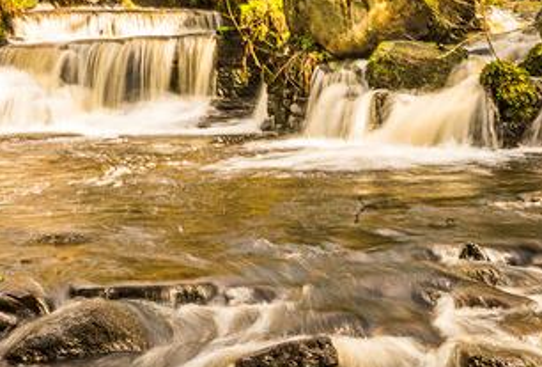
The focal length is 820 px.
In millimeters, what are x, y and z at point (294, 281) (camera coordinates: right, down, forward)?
(96, 383, 3237)

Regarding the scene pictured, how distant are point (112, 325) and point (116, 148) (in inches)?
56.4

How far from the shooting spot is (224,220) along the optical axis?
368cm

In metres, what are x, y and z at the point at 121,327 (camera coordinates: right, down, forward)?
(-0.53, 0.51, 2.98)

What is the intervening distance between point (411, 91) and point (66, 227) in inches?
84.4

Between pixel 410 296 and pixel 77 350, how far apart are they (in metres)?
1.25

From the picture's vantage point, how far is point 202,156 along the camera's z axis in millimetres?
4349

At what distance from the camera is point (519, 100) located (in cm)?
430

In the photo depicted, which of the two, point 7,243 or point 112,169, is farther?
point 112,169

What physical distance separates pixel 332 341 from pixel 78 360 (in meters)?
0.88

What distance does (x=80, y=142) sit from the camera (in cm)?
421

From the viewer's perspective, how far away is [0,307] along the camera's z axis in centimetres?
306

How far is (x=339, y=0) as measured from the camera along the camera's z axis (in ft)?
16.7

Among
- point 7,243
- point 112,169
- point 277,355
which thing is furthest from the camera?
point 112,169

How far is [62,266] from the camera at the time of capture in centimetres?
326

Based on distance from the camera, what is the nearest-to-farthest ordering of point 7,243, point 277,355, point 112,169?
point 277,355
point 7,243
point 112,169

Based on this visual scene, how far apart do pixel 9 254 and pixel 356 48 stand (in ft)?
8.70

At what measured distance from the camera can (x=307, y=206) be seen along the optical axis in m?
3.73

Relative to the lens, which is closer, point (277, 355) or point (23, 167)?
point (277, 355)

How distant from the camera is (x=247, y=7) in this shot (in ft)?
17.5

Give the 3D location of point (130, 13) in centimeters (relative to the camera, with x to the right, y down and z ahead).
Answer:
(-85, -103, 500)

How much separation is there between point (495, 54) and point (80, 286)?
2.63 meters

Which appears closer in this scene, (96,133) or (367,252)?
(367,252)
